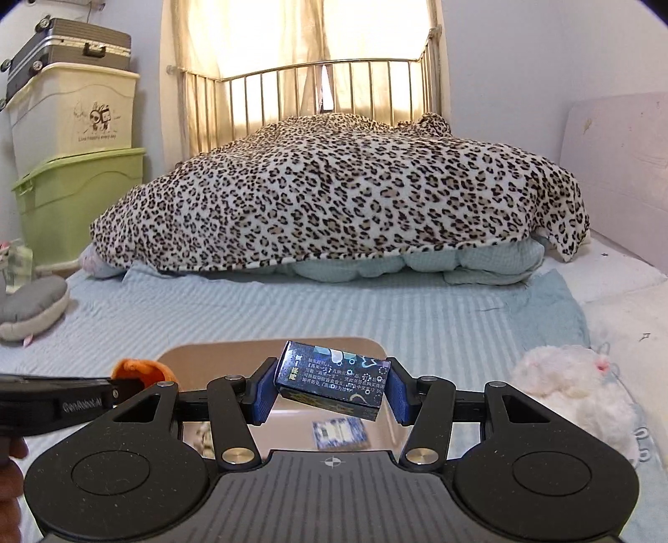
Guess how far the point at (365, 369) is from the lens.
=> I'd estimate 11.9 centimetres.
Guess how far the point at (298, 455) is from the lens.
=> I'd estimate 5.9 centimetres.
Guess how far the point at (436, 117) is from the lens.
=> I'd estimate 119.3 centimetres.
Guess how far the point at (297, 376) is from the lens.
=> I'd estimate 11.9 centimetres.
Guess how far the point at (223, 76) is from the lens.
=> I'd estimate 170.4 centimetres.
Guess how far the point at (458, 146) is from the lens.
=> I'd estimate 66.3 centimetres.
